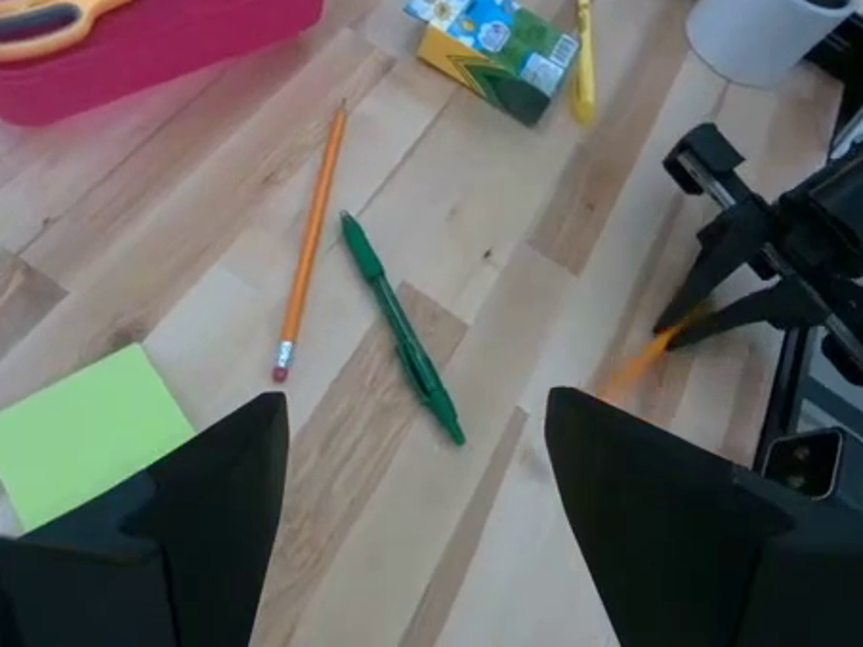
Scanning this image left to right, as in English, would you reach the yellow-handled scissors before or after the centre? before
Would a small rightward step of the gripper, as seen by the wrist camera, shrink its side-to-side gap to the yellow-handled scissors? no
